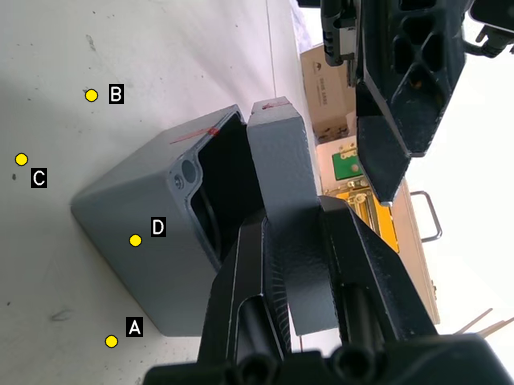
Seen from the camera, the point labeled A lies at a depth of 101 mm.
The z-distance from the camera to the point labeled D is 97 mm.
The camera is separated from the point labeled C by 84 mm.
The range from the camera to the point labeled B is 113 mm.
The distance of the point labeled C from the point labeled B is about 39 mm.
